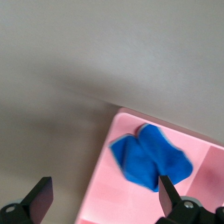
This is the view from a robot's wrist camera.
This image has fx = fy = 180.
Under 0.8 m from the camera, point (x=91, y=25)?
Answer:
Yep.
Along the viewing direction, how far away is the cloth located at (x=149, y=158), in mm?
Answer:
354 mm.
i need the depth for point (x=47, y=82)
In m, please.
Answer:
0.374 m.
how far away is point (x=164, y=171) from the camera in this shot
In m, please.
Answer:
0.342 m.
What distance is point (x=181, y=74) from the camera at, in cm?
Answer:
36.5 cm.
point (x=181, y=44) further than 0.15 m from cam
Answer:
Yep.
